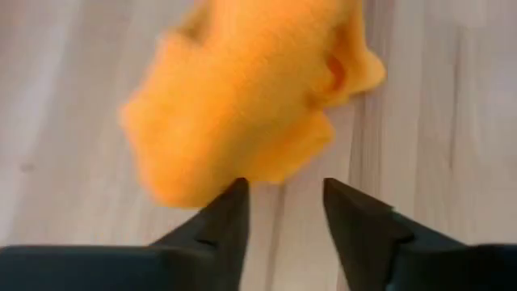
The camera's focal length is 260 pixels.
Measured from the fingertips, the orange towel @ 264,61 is 5.3 cm away.
